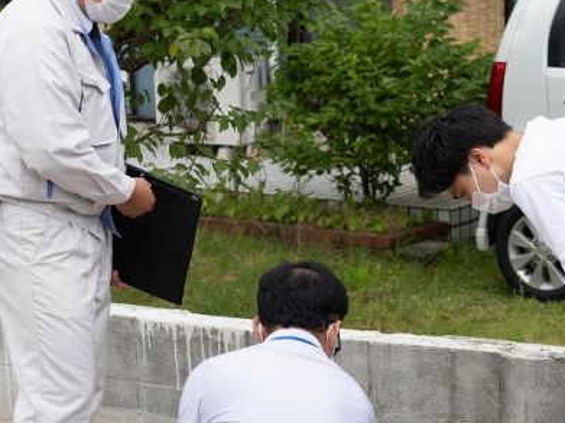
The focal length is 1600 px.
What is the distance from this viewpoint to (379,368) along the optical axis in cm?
539

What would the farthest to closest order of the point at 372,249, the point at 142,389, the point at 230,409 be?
1. the point at 372,249
2. the point at 142,389
3. the point at 230,409

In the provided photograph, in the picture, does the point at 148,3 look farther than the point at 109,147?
Yes

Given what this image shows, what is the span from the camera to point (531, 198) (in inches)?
162

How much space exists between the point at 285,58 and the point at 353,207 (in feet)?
3.45

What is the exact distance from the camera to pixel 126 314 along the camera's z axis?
5.88 meters

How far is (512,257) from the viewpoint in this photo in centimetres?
819

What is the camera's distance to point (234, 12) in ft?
24.3

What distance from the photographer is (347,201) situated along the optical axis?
31.8 ft

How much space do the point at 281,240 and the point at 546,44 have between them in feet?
6.99

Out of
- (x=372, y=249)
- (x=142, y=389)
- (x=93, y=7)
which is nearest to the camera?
(x=93, y=7)

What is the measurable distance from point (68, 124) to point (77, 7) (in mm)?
346

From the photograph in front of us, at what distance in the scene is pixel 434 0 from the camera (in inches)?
376

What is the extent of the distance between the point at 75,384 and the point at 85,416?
0.11 meters

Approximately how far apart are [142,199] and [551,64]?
406 centimetres

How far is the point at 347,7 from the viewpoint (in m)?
9.25

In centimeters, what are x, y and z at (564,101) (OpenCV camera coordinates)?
(144, -56, 814)

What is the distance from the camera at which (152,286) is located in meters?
4.90

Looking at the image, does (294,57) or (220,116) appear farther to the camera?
(294,57)

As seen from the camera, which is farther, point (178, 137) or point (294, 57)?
point (294, 57)

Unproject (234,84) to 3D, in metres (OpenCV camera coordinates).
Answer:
(-0.38, -1.02, 13.00)

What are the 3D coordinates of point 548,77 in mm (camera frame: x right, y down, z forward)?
(1368, -692, 8193)

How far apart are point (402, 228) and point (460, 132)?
5040mm
